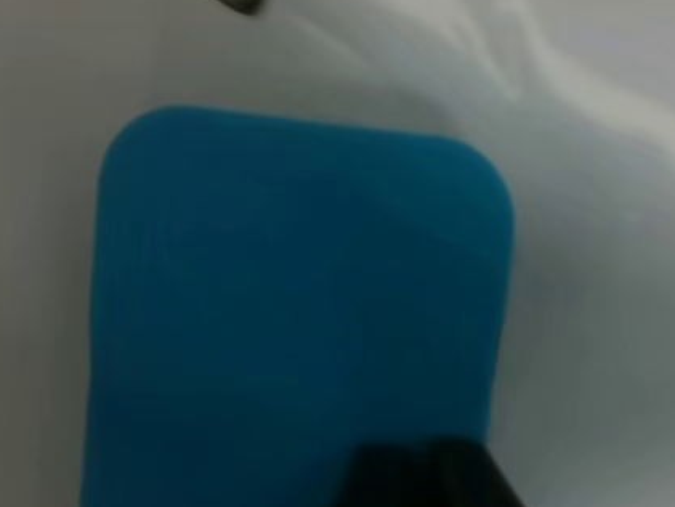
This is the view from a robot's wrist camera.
**camera to the point at (116, 106) distance pls
A rough figure will do.**
about 150mm

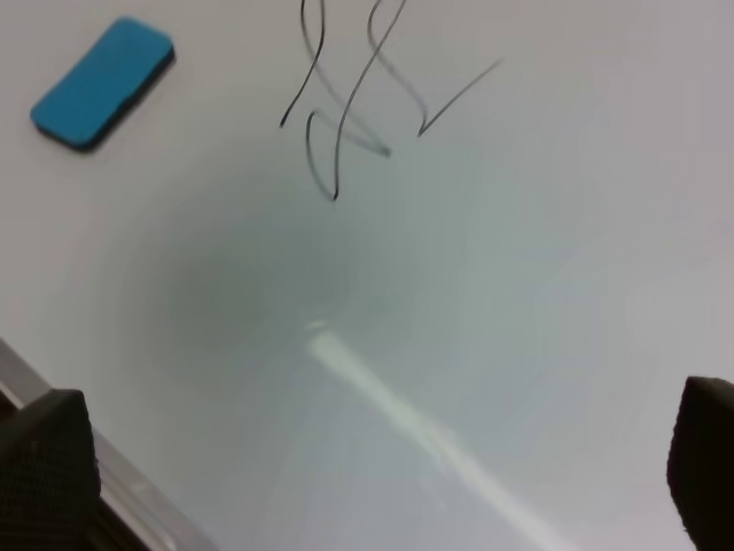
**camera to the point at (340, 297) distance pls
A rough figure will do.**
about 467mm

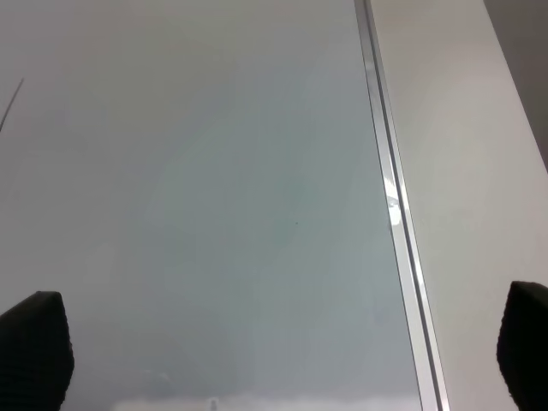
**camera to the point at (509, 44) distance pls
A rough figure will do.**
about 643mm

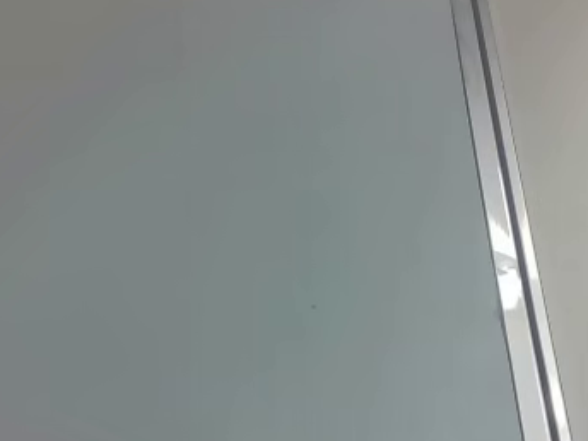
**camera to the point at (382, 192) distance pls
A rough figure will do.**
about 477mm

